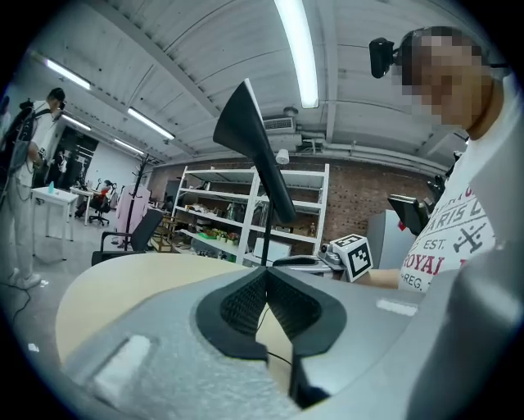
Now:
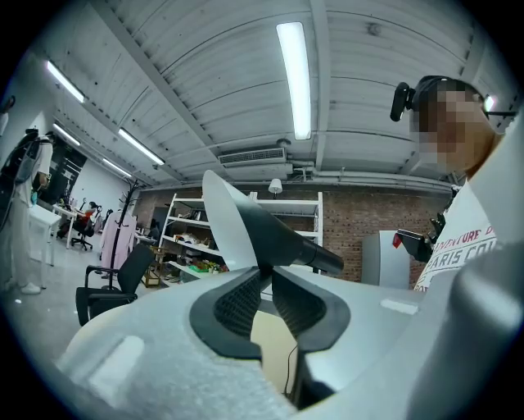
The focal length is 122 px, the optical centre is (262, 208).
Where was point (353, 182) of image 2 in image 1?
[365, 158]
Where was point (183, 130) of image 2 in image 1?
[191, 103]
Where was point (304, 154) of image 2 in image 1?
[314, 125]
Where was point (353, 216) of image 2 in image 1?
[362, 194]
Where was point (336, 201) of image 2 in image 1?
[345, 176]
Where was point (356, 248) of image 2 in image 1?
[361, 226]
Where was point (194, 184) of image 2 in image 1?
[204, 158]
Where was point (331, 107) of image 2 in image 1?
[340, 75]
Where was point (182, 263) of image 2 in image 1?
[193, 231]
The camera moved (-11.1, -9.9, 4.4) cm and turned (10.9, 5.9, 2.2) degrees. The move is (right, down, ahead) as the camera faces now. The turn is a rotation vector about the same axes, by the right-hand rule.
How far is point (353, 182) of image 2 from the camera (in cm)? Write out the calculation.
Same point in image 1: (365, 158)
Lens distortion: too large to triangulate
Depth ≈ 190.2 cm
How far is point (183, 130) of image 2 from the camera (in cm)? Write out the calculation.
Same point in image 1: (191, 103)
Lens distortion: too large to triangulate
Depth ≈ 182.2 cm
